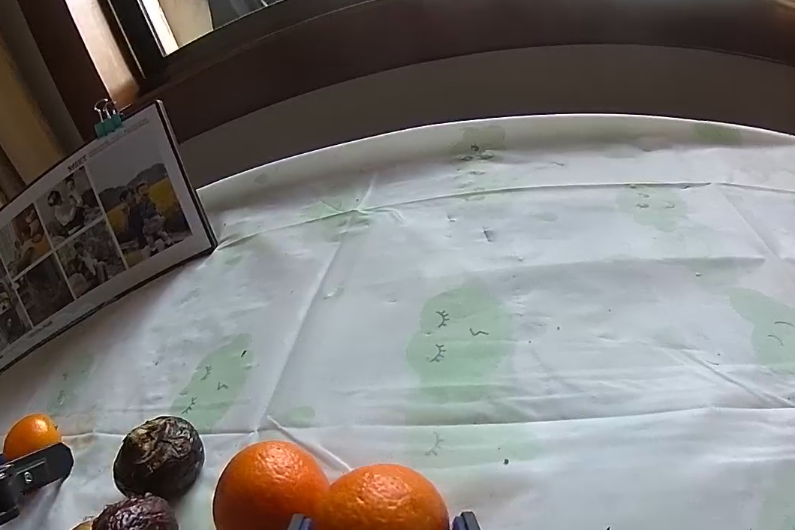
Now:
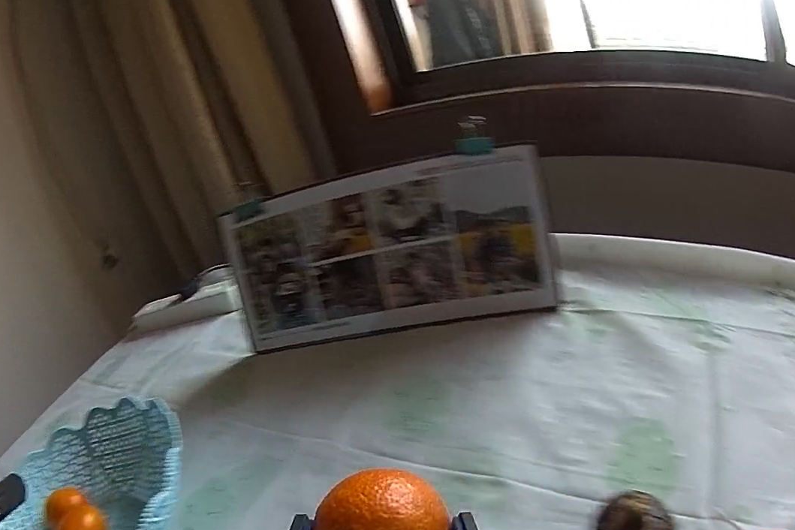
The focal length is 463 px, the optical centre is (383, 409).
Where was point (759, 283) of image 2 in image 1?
[450, 153]
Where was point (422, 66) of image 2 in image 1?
[170, 49]
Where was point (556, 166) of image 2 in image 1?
[283, 109]
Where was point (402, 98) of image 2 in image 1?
[148, 87]
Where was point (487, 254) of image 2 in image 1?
[136, 220]
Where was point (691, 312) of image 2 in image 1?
[345, 207]
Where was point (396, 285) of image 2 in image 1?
[74, 276]
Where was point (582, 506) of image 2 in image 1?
hidden
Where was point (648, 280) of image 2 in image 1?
[315, 190]
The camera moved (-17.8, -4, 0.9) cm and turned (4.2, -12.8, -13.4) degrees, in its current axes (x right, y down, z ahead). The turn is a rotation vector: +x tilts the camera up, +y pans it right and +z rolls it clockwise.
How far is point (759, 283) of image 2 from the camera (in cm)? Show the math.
Same point in image 1: (450, 153)
Lens distortion: too large to triangulate
Depth ≈ 31.1 cm
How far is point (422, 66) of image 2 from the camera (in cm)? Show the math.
Same point in image 1: (170, 49)
Lens distortion: too large to triangulate
Depth ≈ 72.9 cm
